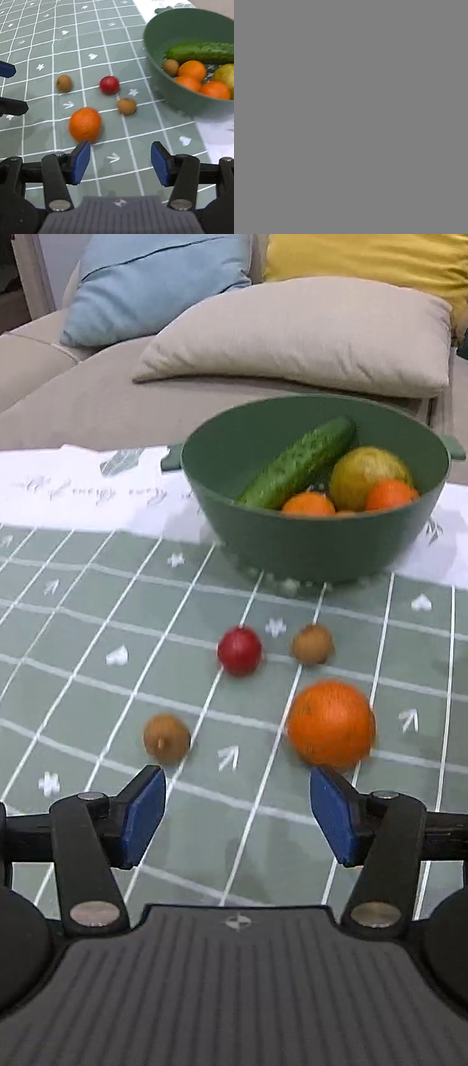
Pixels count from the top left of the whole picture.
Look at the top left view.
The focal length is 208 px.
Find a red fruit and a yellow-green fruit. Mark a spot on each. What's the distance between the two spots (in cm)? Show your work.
Red fruit: at (109, 85), depth ≈ 30.0 cm
Yellow-green fruit: at (233, 80), depth ≈ 25.1 cm
Difference in the image plane ≈ 16.9 cm
Depth difference = 30.0 - 25.1 = 4.9 cm
Straight-line distance = √(difference in the image plane² + depth difference²) = √(16.9² + 4.9²) = 17.6 cm
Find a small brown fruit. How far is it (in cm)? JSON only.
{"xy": [170, 66], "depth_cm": 31.4}
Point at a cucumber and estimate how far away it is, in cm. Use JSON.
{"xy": [210, 53], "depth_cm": 29.6}
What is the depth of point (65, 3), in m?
0.494
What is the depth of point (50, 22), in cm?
44.1
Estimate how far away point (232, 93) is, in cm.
25.1
